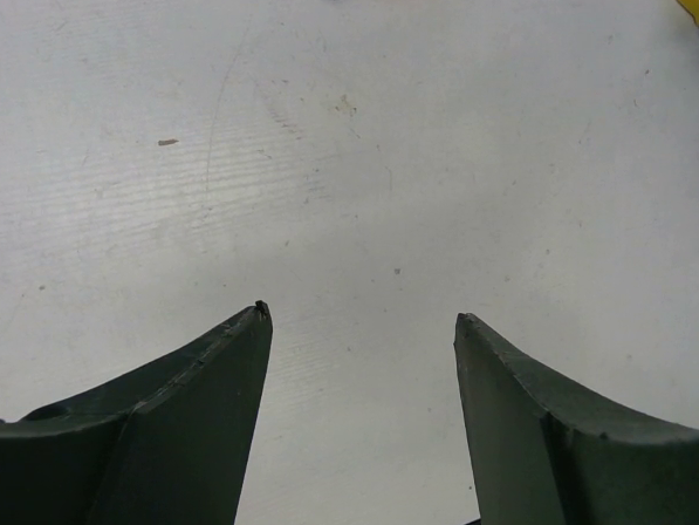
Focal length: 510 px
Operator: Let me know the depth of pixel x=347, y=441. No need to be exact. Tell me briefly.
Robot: The estimated depth of pixel x=347, y=441 from the camera is 15in.
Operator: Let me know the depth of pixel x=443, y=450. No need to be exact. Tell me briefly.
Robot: The estimated depth of pixel x=443, y=450 from the camera is 16in.
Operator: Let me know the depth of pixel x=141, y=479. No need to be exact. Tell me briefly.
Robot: The estimated depth of pixel x=141, y=479 from the camera is 3in.
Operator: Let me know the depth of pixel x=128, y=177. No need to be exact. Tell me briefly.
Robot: The estimated depth of pixel x=128, y=177 from the camera is 13in.
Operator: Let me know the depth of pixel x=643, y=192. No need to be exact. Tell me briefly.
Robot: The estimated depth of pixel x=643, y=192 from the camera is 17in.
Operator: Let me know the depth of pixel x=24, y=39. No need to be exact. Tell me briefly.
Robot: The estimated depth of pixel x=24, y=39 from the camera is 13in.
